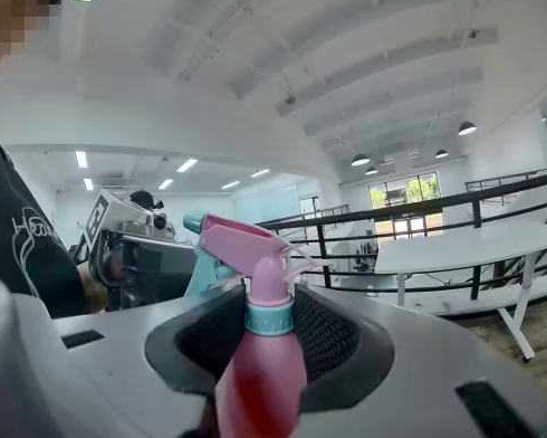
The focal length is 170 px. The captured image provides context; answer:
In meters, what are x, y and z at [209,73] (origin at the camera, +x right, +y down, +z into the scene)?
(-1.200, -2.695, 2.382)

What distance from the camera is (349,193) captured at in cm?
795.5

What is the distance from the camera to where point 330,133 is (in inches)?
227.75

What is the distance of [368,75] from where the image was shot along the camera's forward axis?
2772 mm

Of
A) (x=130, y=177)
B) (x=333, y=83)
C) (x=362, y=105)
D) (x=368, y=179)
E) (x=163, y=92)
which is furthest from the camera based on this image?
(x=368, y=179)

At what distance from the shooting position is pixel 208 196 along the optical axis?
25.815ft

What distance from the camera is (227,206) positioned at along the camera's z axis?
8.505m

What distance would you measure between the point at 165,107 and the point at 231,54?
147.7 cm

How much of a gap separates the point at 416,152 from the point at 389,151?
4.079ft

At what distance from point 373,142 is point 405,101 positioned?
2.709m

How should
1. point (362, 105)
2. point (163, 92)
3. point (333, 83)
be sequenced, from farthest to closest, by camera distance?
point (362, 105)
point (333, 83)
point (163, 92)

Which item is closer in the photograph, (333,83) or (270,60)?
(270,60)

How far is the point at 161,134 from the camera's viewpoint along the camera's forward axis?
2.360 metres

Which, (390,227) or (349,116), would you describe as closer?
(349,116)

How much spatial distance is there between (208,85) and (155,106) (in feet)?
3.915

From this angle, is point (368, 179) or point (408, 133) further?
point (368, 179)

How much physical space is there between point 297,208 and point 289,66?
529.1cm

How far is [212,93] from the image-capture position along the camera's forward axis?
9.285 feet

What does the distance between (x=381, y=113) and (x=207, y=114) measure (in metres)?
5.332

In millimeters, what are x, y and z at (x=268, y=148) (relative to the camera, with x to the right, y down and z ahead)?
(-135, -1916, 4318)

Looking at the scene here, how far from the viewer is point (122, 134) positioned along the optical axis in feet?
6.190

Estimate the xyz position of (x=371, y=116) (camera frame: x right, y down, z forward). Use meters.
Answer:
(3.305, -3.382, 4.625)

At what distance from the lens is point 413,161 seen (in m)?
6.045
